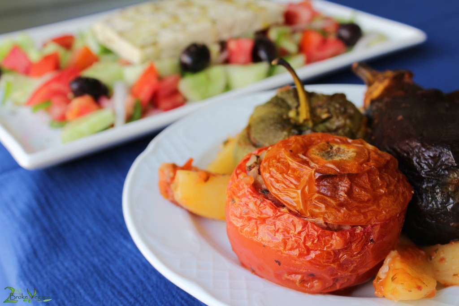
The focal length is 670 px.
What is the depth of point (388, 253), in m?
0.29
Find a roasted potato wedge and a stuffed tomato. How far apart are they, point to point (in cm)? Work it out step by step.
Roasted potato wedge: at (405, 274), depth ≈ 27.8 cm
Stuffed tomato: at (317, 211), depth ≈ 27.6 cm
Gap across the image ≈ 4.6 cm
Depth gap = 27.8 - 27.6 = 0.2 cm
Total distance = √(gap across the image² + depth gap²) = √(4.6² + 0.2²) = 4.6 cm
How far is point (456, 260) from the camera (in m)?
0.29
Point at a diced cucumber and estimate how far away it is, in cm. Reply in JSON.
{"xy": [88, 125], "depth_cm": 43.6}
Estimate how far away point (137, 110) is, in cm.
46.2
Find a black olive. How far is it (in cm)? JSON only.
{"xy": [88, 88], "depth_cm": 47.3}
